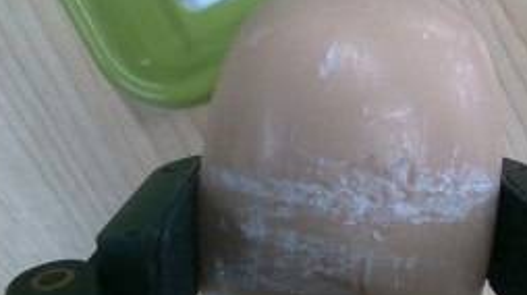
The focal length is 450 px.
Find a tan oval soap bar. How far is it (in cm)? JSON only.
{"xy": [353, 158], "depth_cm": 6.4}
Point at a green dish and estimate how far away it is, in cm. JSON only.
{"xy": [154, 34], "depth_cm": 11.6}
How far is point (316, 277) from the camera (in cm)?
6.8
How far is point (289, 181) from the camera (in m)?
0.07
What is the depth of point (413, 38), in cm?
6.6
